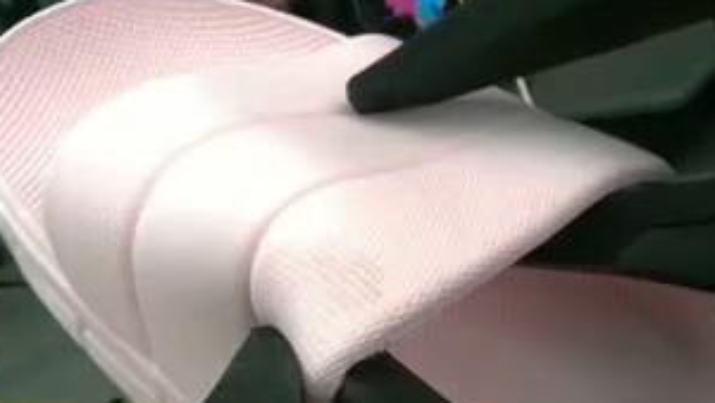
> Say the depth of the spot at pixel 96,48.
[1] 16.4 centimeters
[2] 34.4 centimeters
1
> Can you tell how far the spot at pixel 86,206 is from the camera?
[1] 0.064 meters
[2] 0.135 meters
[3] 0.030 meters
2
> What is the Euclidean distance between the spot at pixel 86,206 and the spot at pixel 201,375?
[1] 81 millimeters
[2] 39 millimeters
2
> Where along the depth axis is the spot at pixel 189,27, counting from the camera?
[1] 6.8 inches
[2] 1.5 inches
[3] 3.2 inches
1
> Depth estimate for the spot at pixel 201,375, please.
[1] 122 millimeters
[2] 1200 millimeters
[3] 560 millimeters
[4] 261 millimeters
1
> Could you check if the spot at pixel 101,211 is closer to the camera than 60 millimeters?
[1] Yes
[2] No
2
